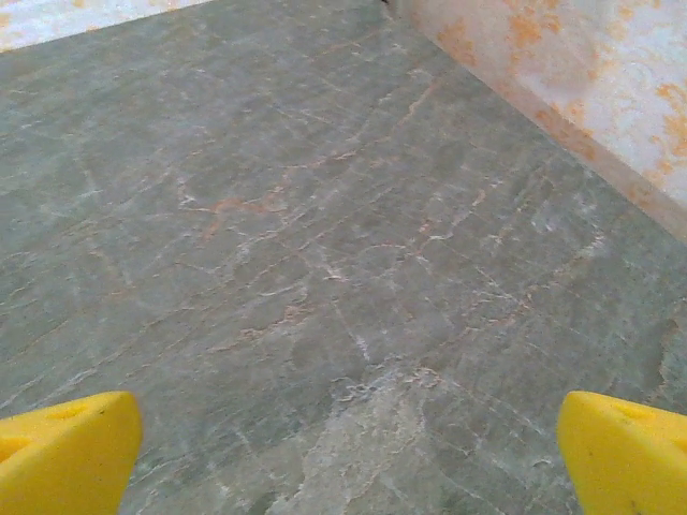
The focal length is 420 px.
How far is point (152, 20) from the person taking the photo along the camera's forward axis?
375 millimetres

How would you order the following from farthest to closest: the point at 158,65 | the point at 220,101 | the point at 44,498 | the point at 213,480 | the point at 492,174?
the point at 158,65 > the point at 220,101 > the point at 492,174 > the point at 213,480 > the point at 44,498

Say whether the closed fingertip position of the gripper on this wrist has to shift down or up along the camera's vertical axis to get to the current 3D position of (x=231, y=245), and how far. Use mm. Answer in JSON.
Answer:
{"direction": "up", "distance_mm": 40}

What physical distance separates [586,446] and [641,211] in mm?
193

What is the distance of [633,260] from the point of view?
0.211 metres

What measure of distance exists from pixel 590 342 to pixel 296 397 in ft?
0.434

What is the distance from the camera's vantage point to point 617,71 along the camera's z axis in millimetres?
256

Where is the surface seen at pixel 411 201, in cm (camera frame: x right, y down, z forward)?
(3.6, -3.0, 23.9)

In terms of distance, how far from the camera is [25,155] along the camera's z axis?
273 millimetres

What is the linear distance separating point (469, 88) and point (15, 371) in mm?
314

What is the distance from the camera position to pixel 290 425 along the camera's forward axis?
170mm

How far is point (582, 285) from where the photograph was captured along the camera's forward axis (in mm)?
203

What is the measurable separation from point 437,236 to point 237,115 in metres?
0.166

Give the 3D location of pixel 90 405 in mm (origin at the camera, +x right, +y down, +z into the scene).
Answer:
(-50, 30, 82)

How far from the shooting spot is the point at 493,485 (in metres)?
0.155

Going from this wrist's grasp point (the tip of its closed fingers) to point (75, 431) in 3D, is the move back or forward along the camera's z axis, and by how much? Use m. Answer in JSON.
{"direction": "back", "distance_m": 0.021}

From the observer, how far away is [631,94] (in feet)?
0.833

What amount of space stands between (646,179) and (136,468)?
31.5 cm

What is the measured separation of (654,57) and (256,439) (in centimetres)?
28.8

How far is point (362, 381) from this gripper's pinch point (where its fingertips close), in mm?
89

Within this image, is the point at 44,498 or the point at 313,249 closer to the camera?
the point at 44,498

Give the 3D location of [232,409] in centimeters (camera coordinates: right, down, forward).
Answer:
(-4.8, 6.5, 17.5)

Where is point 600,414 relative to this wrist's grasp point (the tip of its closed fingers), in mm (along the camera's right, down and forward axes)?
(48, -4, -13)

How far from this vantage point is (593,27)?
0.261 metres

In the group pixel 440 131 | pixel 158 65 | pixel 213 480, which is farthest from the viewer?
pixel 158 65

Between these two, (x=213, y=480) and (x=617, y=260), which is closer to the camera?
(x=213, y=480)

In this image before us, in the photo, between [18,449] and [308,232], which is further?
[308,232]
